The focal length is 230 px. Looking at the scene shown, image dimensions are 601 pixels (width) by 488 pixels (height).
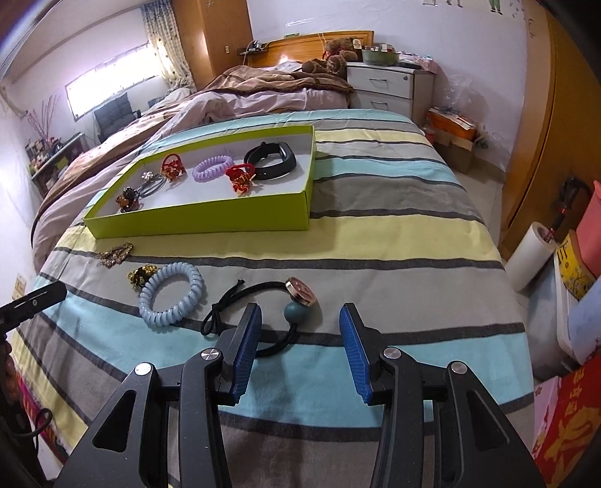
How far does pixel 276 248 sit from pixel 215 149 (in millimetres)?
200

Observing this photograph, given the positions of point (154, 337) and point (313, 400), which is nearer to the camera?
point (313, 400)

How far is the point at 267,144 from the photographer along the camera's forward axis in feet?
0.834

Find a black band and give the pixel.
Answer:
(271,161)

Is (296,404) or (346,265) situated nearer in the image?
(296,404)

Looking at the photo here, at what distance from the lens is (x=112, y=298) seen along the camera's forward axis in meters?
0.151

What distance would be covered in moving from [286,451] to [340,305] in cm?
8.7

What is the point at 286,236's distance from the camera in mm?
172

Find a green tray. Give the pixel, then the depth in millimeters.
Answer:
(210, 220), 173 millimeters

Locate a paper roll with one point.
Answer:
[530, 259]

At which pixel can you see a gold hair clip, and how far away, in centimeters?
[115, 254], 18.7 centimeters

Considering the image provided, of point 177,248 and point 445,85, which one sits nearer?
point 177,248

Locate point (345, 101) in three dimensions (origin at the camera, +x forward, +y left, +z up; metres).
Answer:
(1.094, -0.268, 0.859)

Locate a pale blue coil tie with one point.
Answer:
[172, 293]

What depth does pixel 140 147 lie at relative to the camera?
60.1cm

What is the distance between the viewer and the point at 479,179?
105.8cm

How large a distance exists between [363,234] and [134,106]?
10.216 ft

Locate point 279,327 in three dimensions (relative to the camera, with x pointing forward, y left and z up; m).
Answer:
(0.126, 0.011, -0.042)

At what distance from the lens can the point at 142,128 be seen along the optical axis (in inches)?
40.72

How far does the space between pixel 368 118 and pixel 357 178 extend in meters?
0.220

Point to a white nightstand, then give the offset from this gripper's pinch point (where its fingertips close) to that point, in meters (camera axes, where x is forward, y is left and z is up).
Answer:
[387, 88], offset (0.783, -0.459, 0.883)

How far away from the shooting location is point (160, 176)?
282 millimetres

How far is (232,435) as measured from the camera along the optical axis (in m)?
0.085
